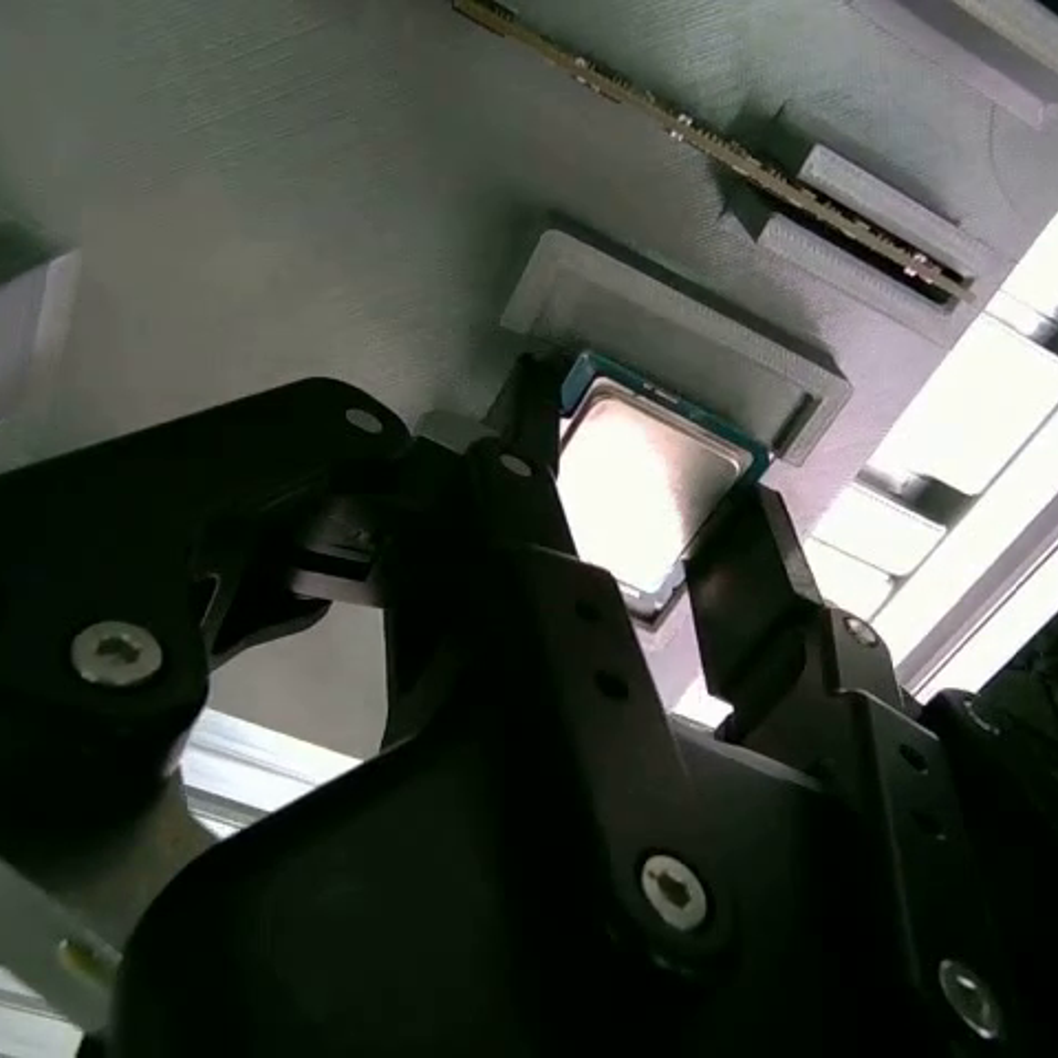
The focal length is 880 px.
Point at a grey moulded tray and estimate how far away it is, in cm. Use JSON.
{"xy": [583, 296], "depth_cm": 14.0}
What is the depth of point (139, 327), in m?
0.152
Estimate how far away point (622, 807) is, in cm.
7.0
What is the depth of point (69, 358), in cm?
15.5
